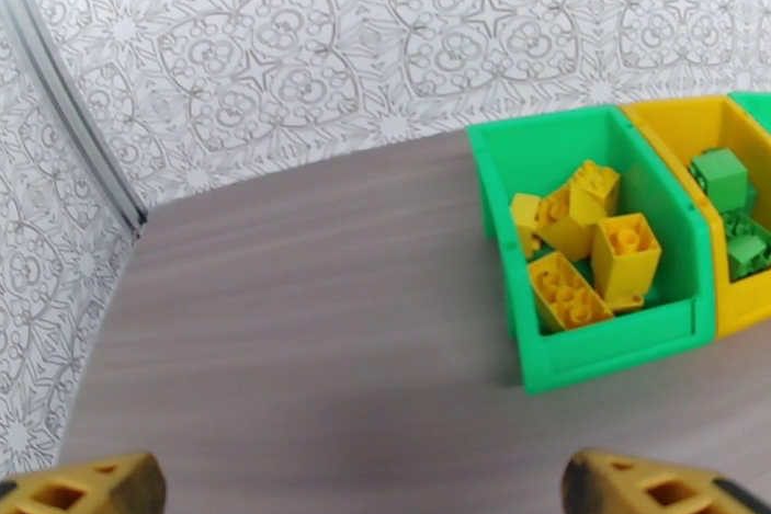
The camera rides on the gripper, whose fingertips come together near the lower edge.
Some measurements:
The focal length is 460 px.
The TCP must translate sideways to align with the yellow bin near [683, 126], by ten inches right.
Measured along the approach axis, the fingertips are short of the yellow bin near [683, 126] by nine inches.
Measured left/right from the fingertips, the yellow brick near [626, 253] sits six inches right.
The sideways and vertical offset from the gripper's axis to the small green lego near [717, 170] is ten inches right and one inch up.
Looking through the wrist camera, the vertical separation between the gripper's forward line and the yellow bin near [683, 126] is two inches up.
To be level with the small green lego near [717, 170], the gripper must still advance seven inches.
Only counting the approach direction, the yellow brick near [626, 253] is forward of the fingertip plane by six inches.
